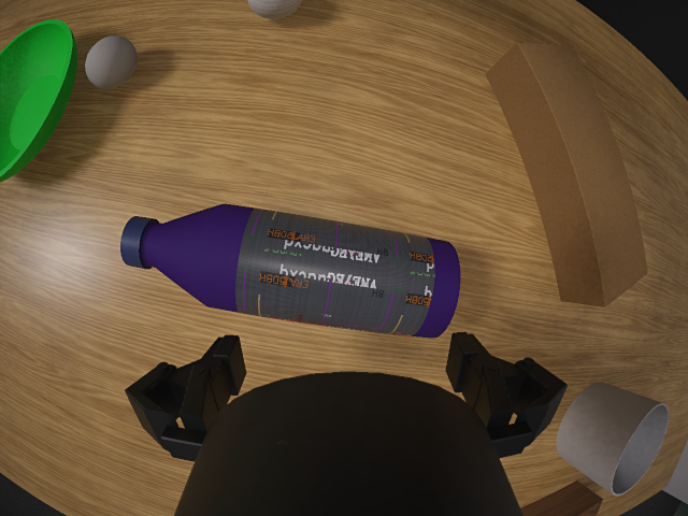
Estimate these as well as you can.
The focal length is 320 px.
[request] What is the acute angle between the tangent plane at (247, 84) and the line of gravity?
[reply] About 90°.
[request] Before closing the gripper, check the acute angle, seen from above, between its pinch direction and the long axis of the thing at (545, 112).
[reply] About 72°.
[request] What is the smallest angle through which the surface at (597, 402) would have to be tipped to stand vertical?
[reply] About 1°.
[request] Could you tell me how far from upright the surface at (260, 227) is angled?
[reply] About 54°.
